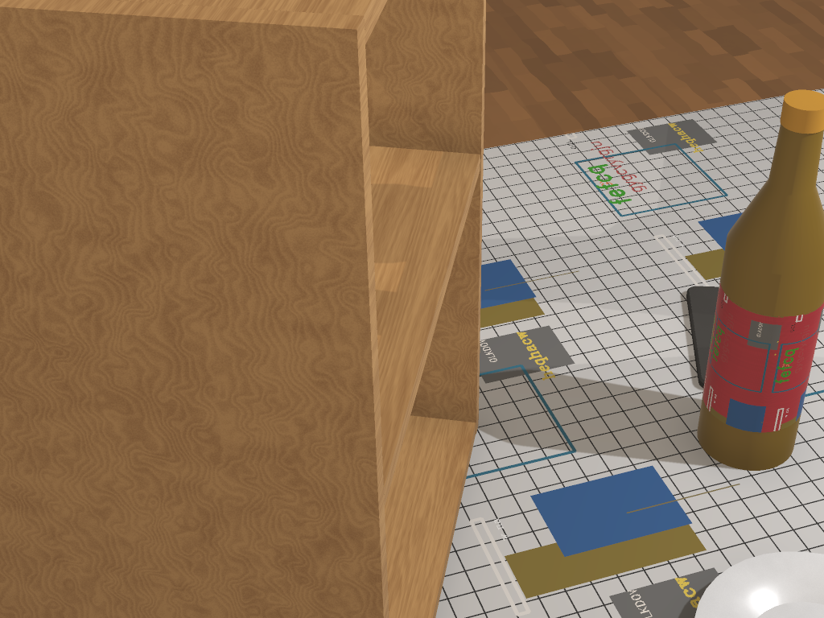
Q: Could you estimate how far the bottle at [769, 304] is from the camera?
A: It's about 35.9 inches away.
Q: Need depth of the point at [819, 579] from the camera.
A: 35.5 inches.
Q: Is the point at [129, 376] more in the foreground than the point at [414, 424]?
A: Yes
